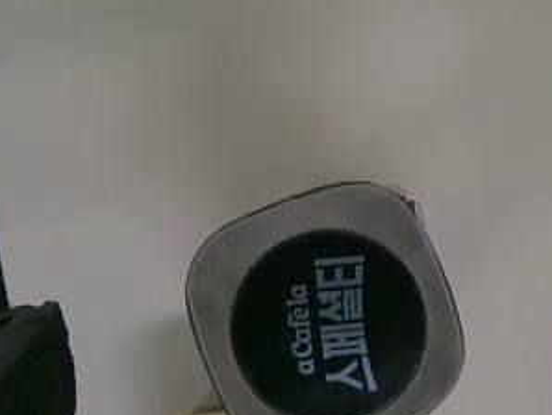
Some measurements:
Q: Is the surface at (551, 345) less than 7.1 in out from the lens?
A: nope
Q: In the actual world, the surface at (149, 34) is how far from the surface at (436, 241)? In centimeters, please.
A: 14.8 cm
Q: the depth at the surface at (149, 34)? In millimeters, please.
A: 320 mm
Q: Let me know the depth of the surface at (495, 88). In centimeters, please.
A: 30.8 cm
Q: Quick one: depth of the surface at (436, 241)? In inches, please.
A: 11.9 in
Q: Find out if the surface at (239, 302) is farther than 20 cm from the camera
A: nope
